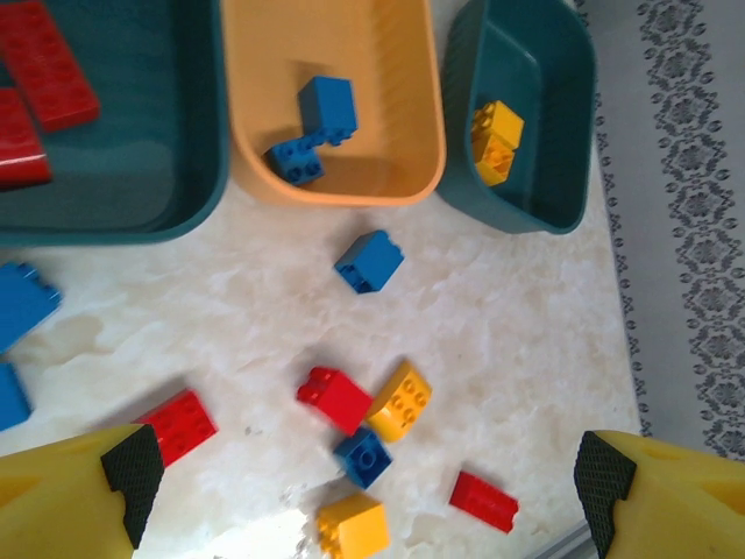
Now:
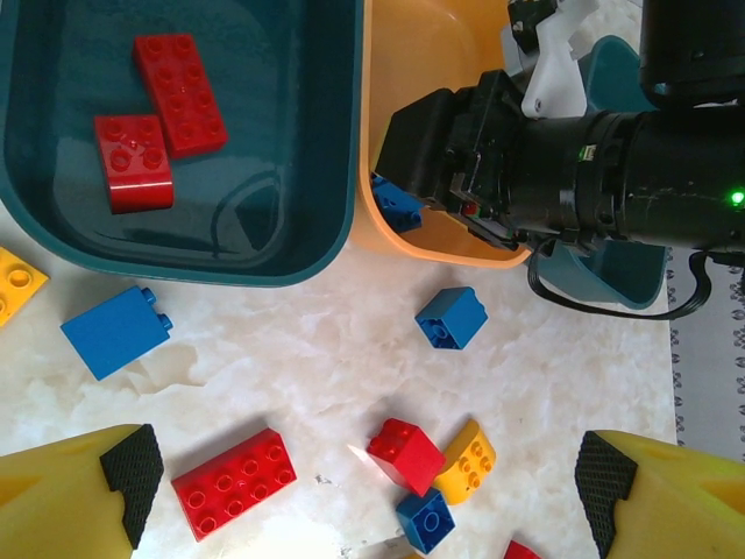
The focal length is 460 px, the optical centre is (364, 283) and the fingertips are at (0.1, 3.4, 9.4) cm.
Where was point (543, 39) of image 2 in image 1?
out of view
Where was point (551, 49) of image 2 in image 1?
out of view
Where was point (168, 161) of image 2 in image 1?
[37, 134]
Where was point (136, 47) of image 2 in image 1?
out of view
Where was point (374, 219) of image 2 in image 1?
[259, 170]
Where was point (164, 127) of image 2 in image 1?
[26, 99]
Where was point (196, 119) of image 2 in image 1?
[58, 88]
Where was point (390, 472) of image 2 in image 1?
[322, 417]
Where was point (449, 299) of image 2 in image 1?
[362, 244]
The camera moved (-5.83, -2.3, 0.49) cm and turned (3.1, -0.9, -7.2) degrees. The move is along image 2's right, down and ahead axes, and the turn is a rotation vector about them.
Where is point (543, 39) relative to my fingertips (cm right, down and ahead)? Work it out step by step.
In image 1: out of view, so can't triangulate
Estimated depth ~ 22.6 cm
Right of the camera ~ 8.9 cm
Down from the camera ~ -12.2 cm
Offset = (right, down, depth) - fingertips = (8.9, -12.2, 22.6) - (0.1, 3.4, 9.4) = (8.8, -15.6, 13.2) cm
Between the fingers? no
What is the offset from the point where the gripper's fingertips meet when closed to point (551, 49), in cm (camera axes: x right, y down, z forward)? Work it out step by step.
In image 1: out of view, so can't triangulate
Estimated depth ~ 22.6 cm
Right of the camera ~ 9.3 cm
Down from the camera ~ -11.6 cm
Offset = (right, down, depth) - fingertips = (9.3, -11.6, 22.6) - (0.1, 3.4, 9.4) = (9.2, -15.0, 13.2) cm
Between the fingers? no
